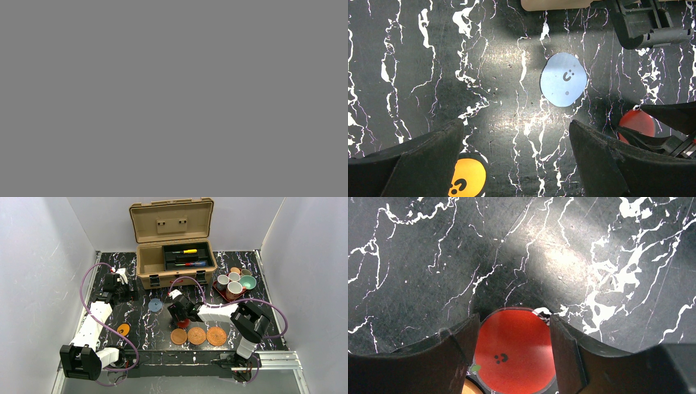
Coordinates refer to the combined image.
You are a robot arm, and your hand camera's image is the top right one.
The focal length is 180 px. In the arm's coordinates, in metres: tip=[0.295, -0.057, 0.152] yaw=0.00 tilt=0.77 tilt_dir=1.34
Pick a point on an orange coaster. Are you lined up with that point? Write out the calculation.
Orange coaster: at (469, 176)
Where the gripper would land if it went straight down: (498, 100)
Gap right in the image ≈ -0.049 m
Gap up in the image ≈ -0.125 m
Image right, in the arm's axes = (cos(yaw), sin(yaw)) = (cos(0.00), sin(0.00)) = (1.000, 0.000)
Image up, in the arm's axes = (-sin(yaw), cos(yaw)) = (0.000, 1.000)
Move = gap right · image right + gap up · image up = -0.049 · (1.000, 0.000) + (-0.125) · (0.000, 1.000) = (-0.049, -0.125) m
New position = tip + move = (0.295, -0.057) + (-0.049, -0.125) = (0.246, -0.182) m
Length of the move = √((-0.049)² + (-0.125)²) = 0.134 m
Lined up (within 0.02 m)? 0.134 ≥ 0.02, so no
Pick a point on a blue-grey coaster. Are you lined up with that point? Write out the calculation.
Blue-grey coaster: at (563, 80)
Where the gripper would land if it went straight down: (498, 100)
Gap right in the image ≈ 0.110 m
Gap up in the image ≈ 0.032 m
Image right, in the arm's axes = (cos(yaw), sin(yaw)) = (cos(0.00), sin(0.00)) = (1.000, 0.000)
Image up, in the arm's axes = (-sin(yaw), cos(yaw)) = (0.000, 1.000)
Move = gap right · image right + gap up · image up = 0.110 · (1.000, 0.000) + 0.032 · (0.000, 1.000) = (0.110, 0.032) m
New position = tip + move = (0.295, -0.057) + (0.110, 0.032) = (0.405, -0.025) m
Length of the move = √(0.110² + 0.032²) = 0.115 m
Lined up (within 0.02 m)? 0.115 ≥ 0.02, so no
